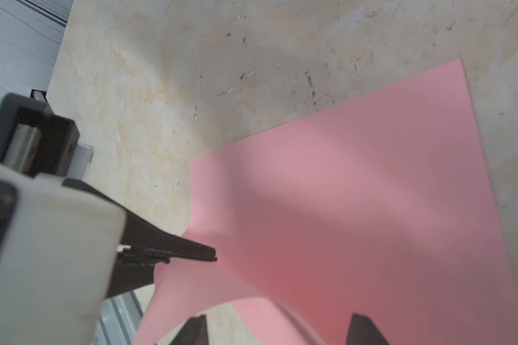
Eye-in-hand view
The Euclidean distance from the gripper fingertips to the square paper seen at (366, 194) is 0.070 m.
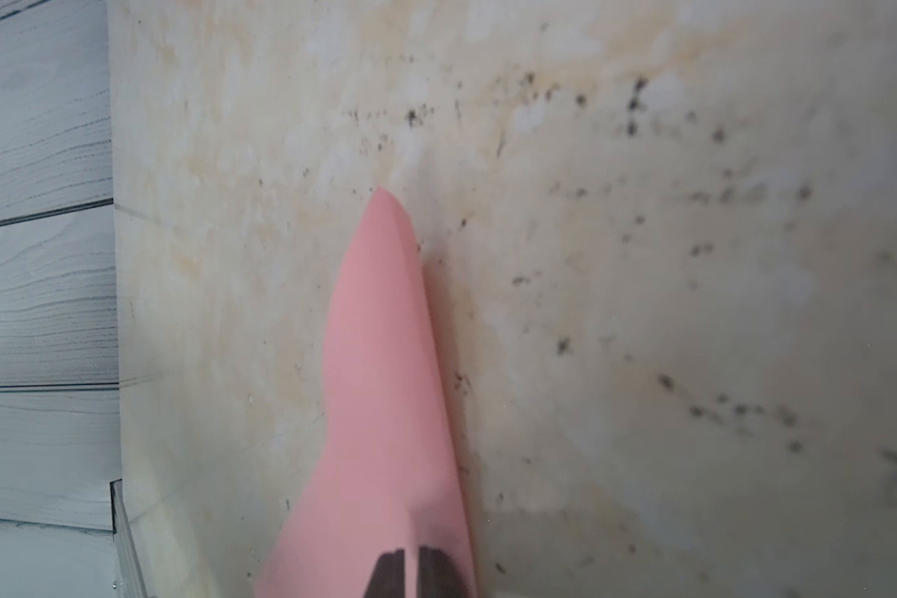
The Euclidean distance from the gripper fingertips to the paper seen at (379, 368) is 0.040 m.
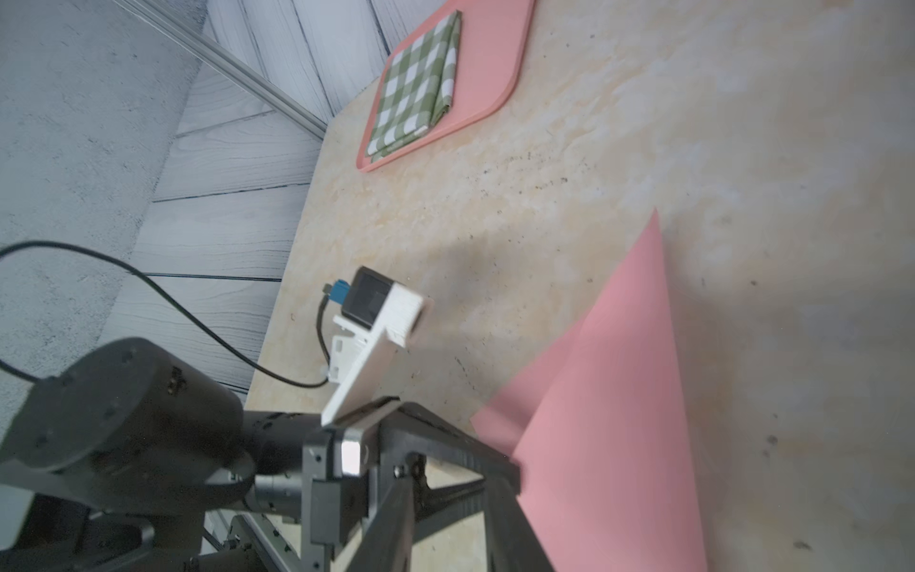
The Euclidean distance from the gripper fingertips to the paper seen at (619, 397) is 0.116 m.
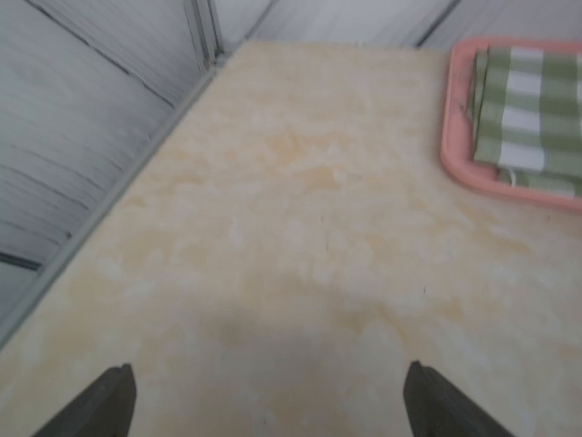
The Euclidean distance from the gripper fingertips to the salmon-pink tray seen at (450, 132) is 0.233 m.
